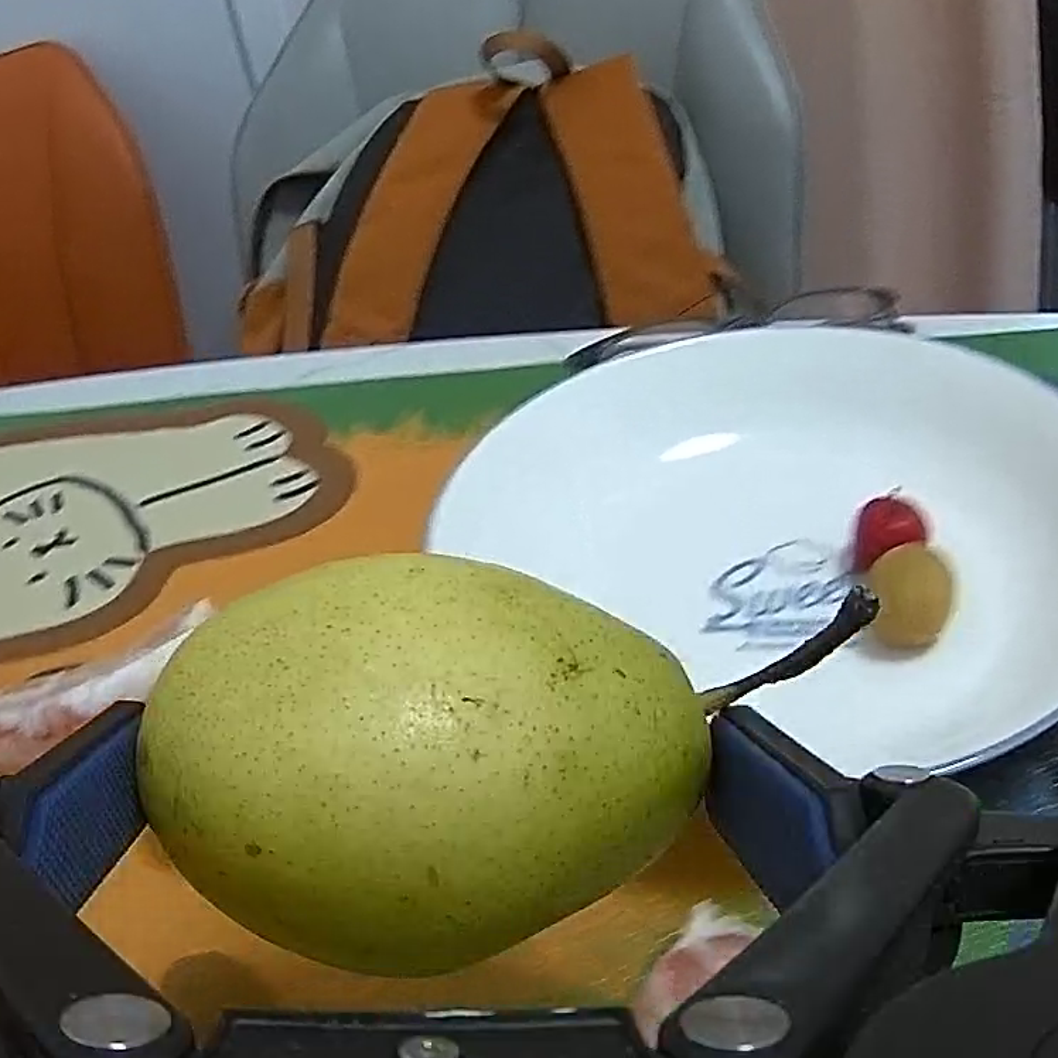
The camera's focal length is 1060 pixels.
- Of the two, the white plate at column 679, row 463 and the small red fruit at column 890, row 528, which one is farther back?
- I think the white plate.
- How far back from the lens is the greener pear at column 419, row 760? A rough figure will do.
- 4 inches, roughly.
- width check, the greener pear at column 419, row 760 vs 4 inches: is it wider
(Y/N)
- N
- Can you measure the white plate at column 679, row 463 to the greener pear at column 419, row 760? A rough figure will do.
- 10 inches or so.
